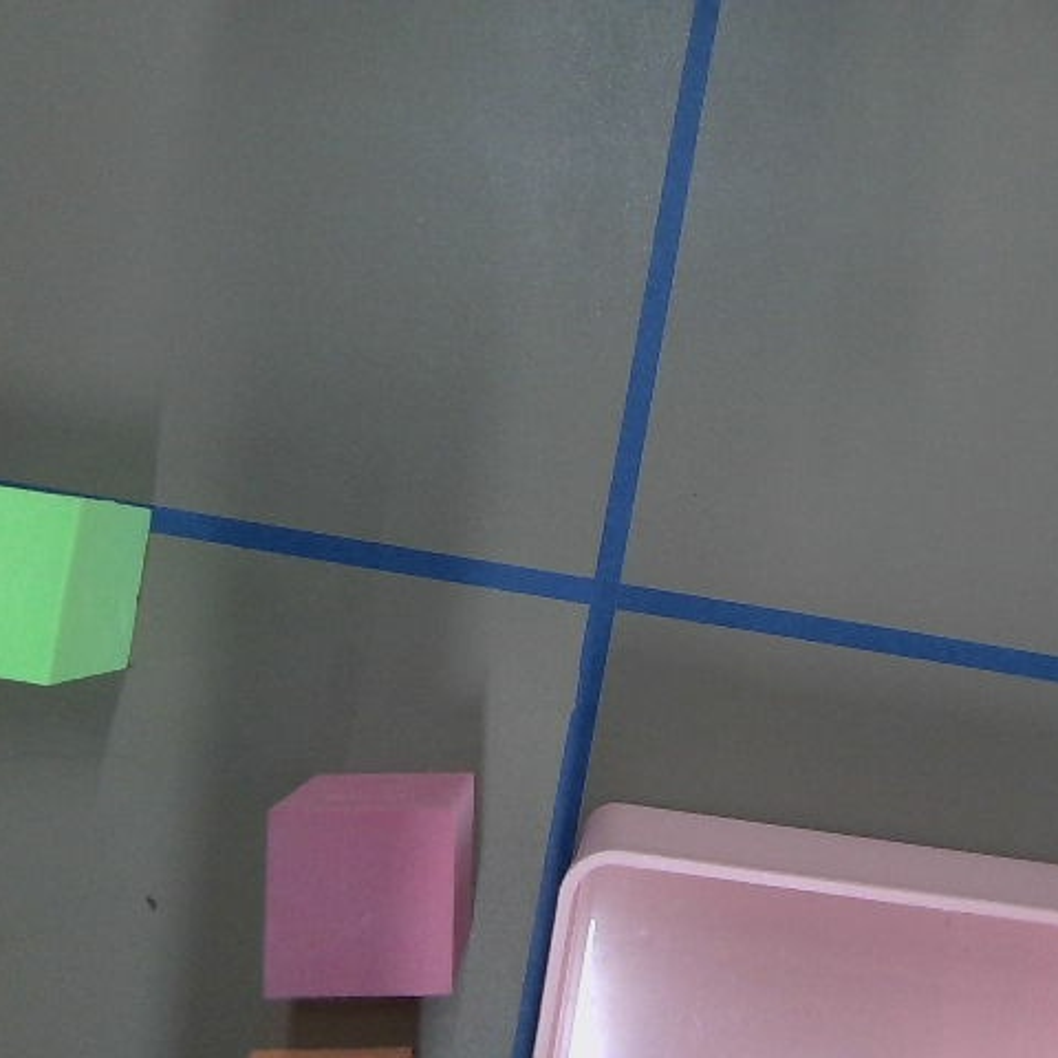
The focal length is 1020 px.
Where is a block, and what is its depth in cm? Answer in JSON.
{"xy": [31, 574], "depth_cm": 32.3}
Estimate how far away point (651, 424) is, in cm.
39.7
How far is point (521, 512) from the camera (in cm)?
39.4
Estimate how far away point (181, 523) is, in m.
0.386
